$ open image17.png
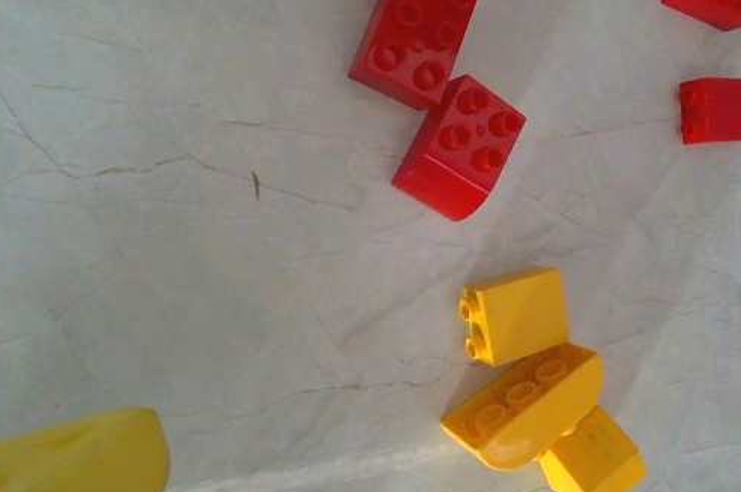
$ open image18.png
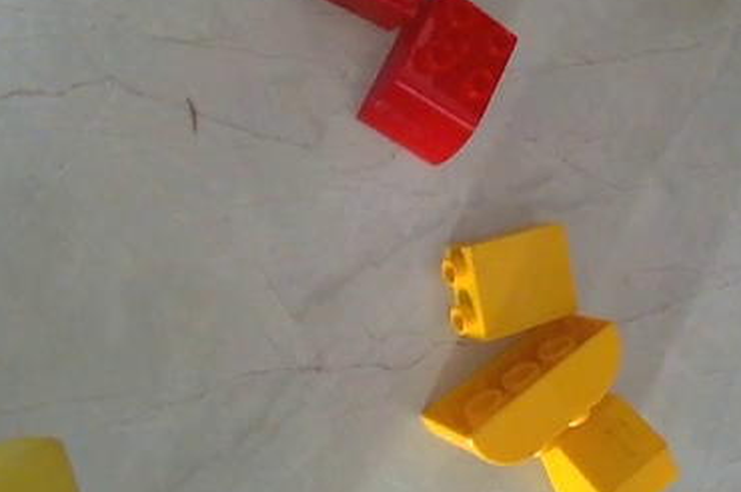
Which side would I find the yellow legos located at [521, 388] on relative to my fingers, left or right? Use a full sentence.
From the hand's current position, the yellow legos located at [521, 388] is to the right.
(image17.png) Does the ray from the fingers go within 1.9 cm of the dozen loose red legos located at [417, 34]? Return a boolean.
false
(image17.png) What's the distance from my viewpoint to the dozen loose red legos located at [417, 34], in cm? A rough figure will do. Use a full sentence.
The depth of the dozen loose red legos located at [417, 34] is 21 cm.
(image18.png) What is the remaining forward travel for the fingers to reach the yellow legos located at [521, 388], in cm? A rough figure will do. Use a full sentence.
The along-axis distance from the fingertips to the yellow legos located at [521, 388] works out to 12 cm.
